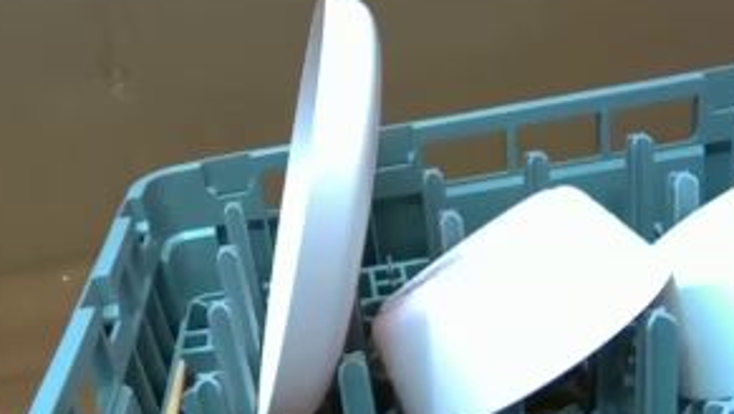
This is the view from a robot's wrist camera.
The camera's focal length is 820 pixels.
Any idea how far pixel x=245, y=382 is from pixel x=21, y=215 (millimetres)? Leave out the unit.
354
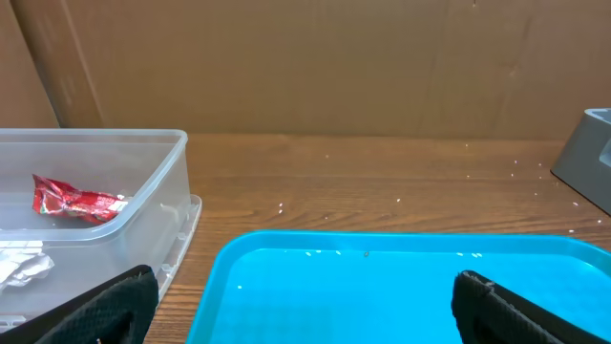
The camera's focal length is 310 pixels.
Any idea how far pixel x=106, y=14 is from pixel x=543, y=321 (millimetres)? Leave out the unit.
682
